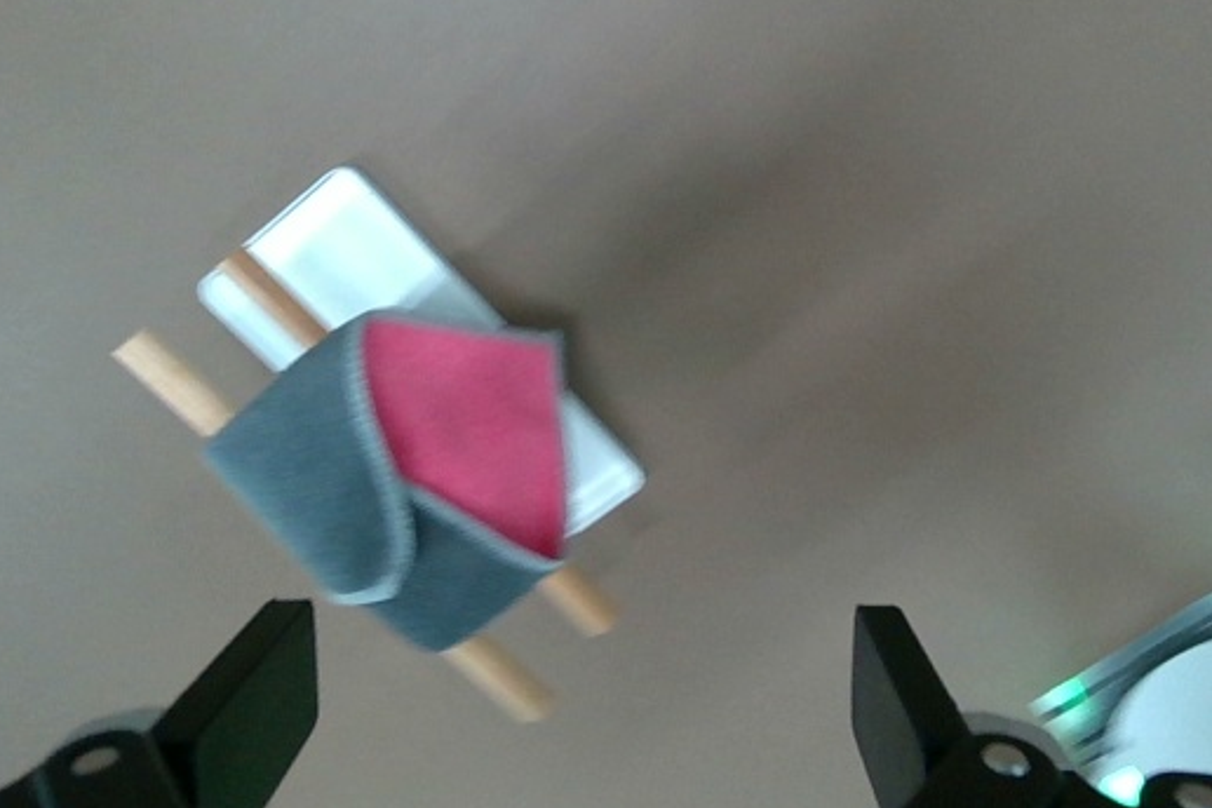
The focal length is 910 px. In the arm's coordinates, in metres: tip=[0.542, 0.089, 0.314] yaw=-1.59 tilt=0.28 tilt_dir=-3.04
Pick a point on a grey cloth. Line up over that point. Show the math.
Grey cloth: pixel (301, 454)
Spot straight below the gripper: (601, 172)
Offset right in the image ≈ -0.120 m
Offset up in the image ≈ -0.073 m
Image right, in the arm's axes = (cos(yaw), sin(yaw)) = (cos(-1.59), sin(-1.59)) = (-0.019, -1.000)
Image up, in the arm's axes = (-sin(yaw), cos(yaw)) = (1.000, -0.019)
Move = offset right * image right + offset up * image up = -0.120 * (-0.019, -1.000) + (-0.073) * (1.000, -0.019) = (-0.071, 0.121) m
Target = tip + move = (0.542, 0.089) + (-0.071, 0.121) = (0.471, 0.210) m
Length of the move = sqrt((-0.071)^2 + 0.121^2) = 0.140 m
Already lined up (within 0.02 m)? 0.140 >= 0.02, so no
